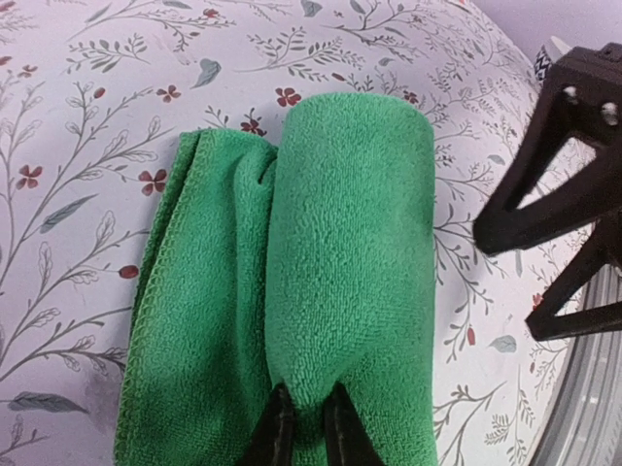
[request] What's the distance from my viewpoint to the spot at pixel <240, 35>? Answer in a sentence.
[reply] The camera sees the spot at pixel <240, 35> at a depth of 19.2cm.
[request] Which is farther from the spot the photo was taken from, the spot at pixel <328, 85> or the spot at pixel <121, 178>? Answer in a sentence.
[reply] Checking the spot at pixel <328, 85> against the spot at pixel <121, 178>, the farther from the camera turns out to be the spot at pixel <328, 85>.
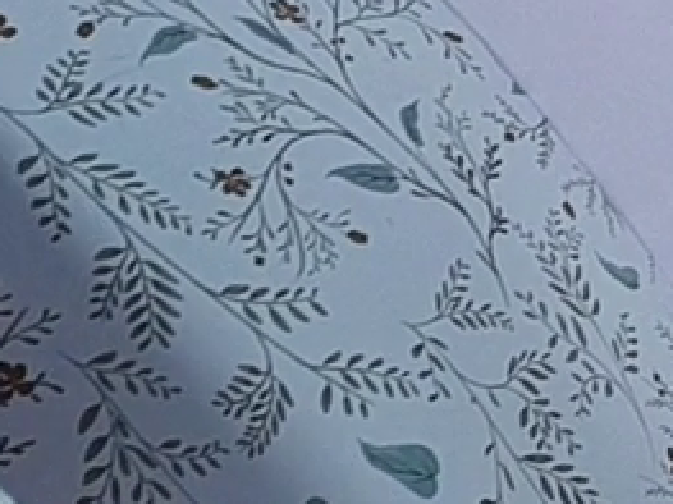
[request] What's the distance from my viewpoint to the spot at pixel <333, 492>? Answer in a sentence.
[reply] The camera sees the spot at pixel <333, 492> at a depth of 26.7cm.
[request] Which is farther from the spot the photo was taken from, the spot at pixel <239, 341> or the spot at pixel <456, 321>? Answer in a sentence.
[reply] Checking the spot at pixel <239, 341> against the spot at pixel <456, 321>, the farther from the camera turns out to be the spot at pixel <456, 321>.
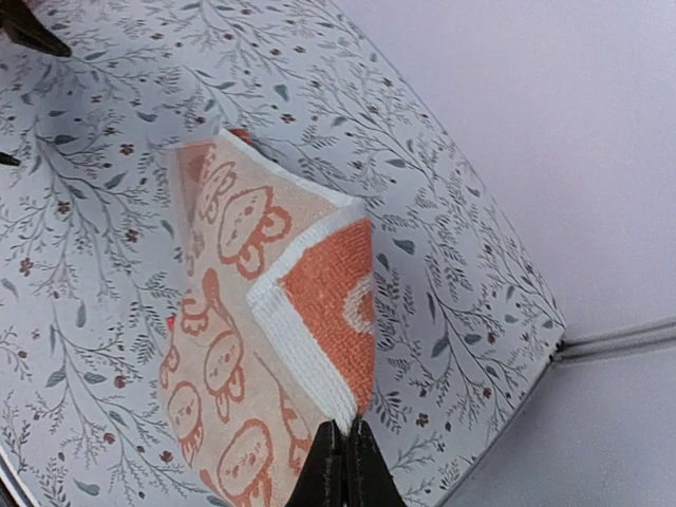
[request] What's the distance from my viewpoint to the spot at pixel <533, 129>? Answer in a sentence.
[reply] The camera sees the spot at pixel <533, 129> at a depth of 41.7cm.
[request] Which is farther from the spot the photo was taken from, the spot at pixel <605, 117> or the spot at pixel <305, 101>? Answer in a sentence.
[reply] Checking the spot at pixel <605, 117> against the spot at pixel <305, 101>, the farther from the camera turns out to be the spot at pixel <305, 101>.
